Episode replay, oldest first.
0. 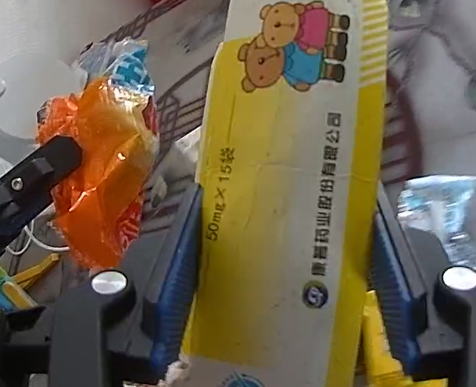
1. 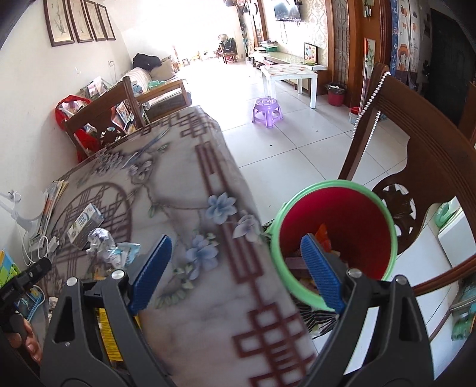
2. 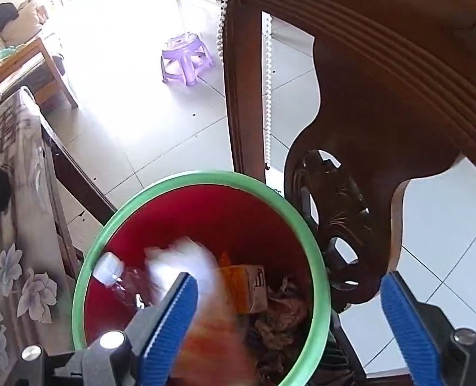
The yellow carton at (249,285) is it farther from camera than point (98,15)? no
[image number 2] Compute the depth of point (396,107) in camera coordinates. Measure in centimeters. 16.0
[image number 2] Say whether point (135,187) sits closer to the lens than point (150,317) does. no
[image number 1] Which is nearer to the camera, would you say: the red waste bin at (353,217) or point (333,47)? red waste bin at (353,217)
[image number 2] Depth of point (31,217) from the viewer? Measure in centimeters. 31.9
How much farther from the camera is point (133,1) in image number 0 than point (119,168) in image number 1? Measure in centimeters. 64.1
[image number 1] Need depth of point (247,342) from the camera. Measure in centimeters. 17.6
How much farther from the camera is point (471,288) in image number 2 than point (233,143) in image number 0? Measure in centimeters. 67.6
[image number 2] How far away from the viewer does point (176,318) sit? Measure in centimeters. 9.7
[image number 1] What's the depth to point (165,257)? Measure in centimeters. 10.1
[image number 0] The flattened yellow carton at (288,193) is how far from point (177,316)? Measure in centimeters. 3.9
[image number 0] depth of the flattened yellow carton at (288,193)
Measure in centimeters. 10.7
